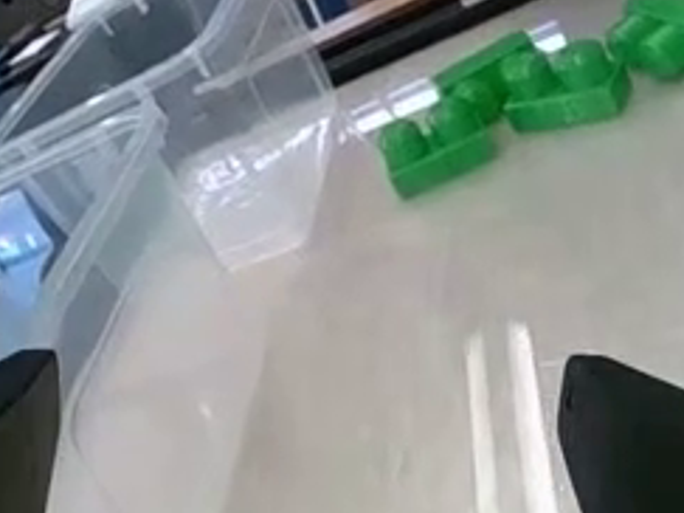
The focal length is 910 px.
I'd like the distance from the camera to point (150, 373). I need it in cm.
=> The depth is 39.3 centimeters.
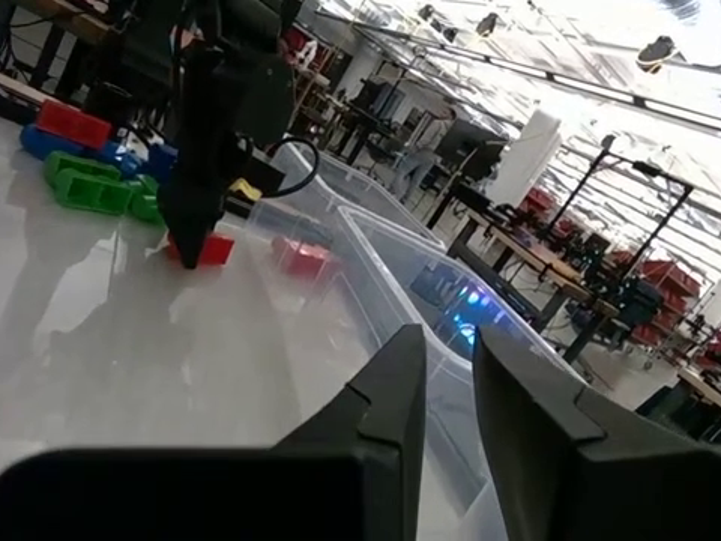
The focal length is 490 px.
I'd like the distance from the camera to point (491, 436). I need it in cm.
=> The depth is 8.5 centimeters.
